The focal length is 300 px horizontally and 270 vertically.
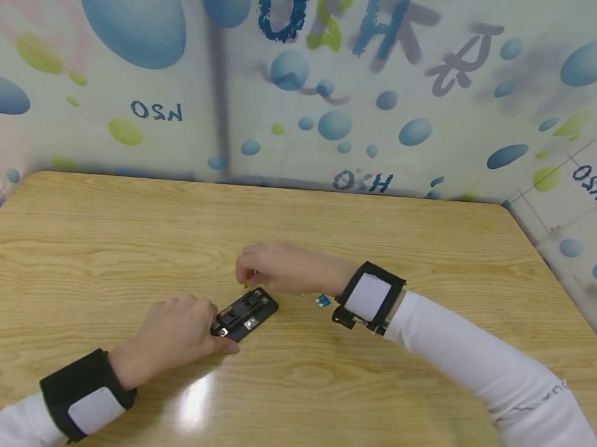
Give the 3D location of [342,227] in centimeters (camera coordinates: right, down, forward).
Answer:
(8.4, 0.8, 57.0)

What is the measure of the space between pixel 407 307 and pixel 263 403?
0.728 feet

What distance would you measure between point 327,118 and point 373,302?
1.203 ft

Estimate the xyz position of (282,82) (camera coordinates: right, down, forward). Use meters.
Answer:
(-0.026, -0.248, 0.466)

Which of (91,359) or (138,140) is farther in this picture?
(138,140)

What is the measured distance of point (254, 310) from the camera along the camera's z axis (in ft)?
1.36

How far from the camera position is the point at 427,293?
19.93 inches

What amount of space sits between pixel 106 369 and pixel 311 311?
269mm

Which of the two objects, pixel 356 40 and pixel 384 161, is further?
pixel 384 161

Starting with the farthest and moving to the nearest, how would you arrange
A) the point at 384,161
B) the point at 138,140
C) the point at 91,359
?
the point at 384,161, the point at 138,140, the point at 91,359

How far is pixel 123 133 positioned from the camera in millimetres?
501

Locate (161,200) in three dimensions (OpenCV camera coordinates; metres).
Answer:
(-0.259, -0.048, 0.548)

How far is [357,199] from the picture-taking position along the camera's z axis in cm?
64.1

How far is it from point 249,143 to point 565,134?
22.18 inches

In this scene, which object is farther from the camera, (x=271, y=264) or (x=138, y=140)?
(x=138, y=140)

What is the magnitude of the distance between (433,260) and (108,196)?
612mm

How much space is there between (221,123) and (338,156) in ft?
0.76

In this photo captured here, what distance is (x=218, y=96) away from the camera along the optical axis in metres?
0.46

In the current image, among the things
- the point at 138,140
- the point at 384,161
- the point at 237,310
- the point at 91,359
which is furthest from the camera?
the point at 384,161

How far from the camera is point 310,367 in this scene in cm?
39.7

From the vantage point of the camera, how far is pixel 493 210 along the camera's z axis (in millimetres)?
671

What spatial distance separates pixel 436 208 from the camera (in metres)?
0.65

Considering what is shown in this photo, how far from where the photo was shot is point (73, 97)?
1.467 ft
